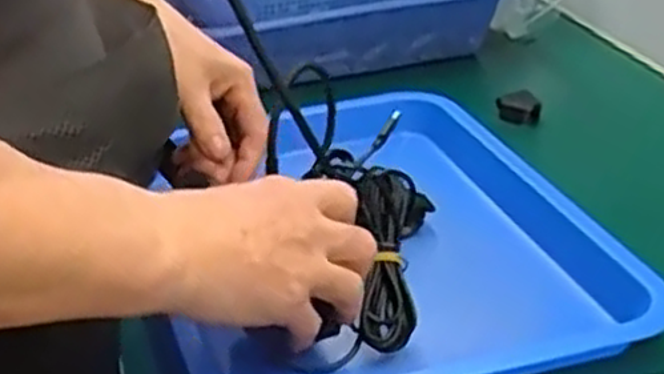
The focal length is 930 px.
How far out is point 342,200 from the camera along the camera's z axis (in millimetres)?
526

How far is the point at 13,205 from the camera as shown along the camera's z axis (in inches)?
13.44

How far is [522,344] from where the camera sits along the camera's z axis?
570 millimetres

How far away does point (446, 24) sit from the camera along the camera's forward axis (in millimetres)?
1011

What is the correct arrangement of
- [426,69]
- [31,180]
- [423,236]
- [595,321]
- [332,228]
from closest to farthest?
1. [31,180]
2. [332,228]
3. [595,321]
4. [423,236]
5. [426,69]

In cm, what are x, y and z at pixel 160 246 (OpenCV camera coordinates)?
(-7.9, 2.7, 42.0)

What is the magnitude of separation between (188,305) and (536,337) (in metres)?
0.233

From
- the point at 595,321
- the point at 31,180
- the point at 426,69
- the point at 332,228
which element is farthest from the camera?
the point at 426,69

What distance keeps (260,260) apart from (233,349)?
13.1 centimetres

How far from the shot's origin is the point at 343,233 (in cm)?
51.5

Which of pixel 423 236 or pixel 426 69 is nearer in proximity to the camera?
pixel 423 236

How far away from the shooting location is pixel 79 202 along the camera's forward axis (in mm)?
382

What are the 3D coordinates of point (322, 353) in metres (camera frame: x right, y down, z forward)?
(-0.006, 0.103, 0.570)

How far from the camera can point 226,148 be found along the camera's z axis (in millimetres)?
647

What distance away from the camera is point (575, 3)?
1073 mm

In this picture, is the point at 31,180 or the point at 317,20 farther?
the point at 317,20

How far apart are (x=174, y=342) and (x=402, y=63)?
0.541 meters

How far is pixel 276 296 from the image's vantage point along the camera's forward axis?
18.66 inches

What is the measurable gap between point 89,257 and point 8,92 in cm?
14.3

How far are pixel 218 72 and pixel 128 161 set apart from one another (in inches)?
5.29

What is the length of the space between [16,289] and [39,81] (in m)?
0.173

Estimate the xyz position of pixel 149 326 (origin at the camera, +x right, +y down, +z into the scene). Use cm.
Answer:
(-11.3, 8.6, 56.2)
